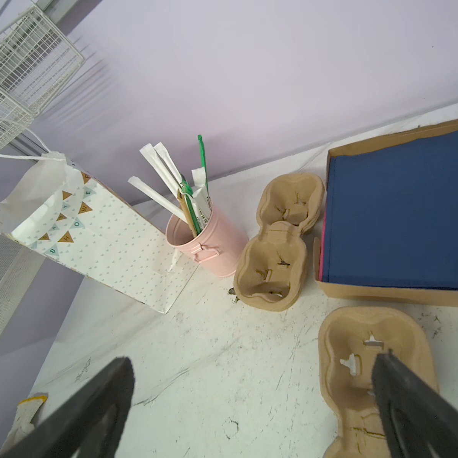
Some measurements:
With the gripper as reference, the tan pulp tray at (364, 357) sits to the right.
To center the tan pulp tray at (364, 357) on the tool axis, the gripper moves 5.2 inches right and 6.9 inches down.
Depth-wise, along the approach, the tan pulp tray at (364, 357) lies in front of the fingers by 5.3 inches.
